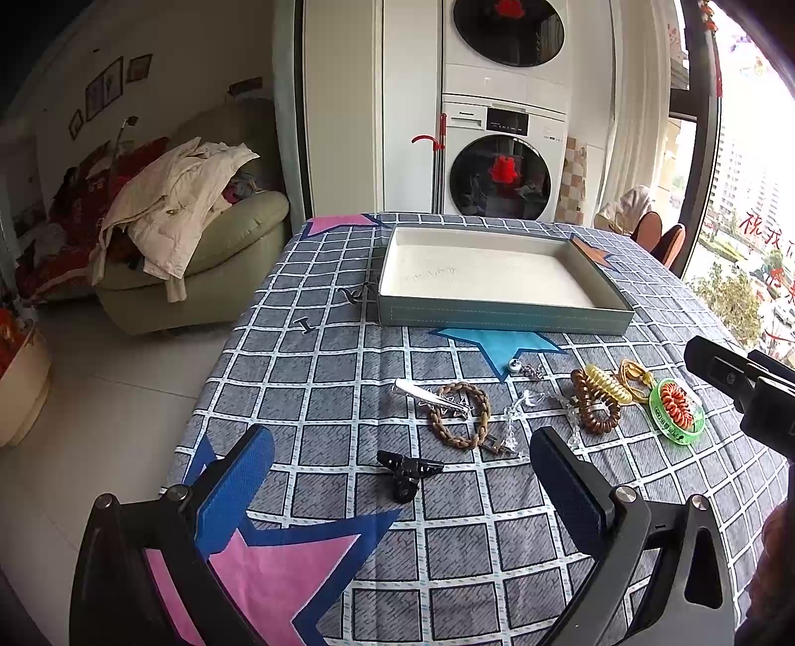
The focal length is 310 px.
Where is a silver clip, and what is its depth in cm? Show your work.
Pixel: (410, 389)
Edges: (394, 384), (469, 414)
Size in pixels = √((469 − 394)² + (414 − 384)²) = 81 px
Real size ≈ 6.3 cm
Distance from the camera = focal length × real size ÷ size in pixels = 310 × 6.3 ÷ 81 = 24.1 cm
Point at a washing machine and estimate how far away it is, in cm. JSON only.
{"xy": [503, 151], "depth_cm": 114.9}
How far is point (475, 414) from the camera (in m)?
0.23
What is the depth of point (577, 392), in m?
0.22
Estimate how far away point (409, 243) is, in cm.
46.3
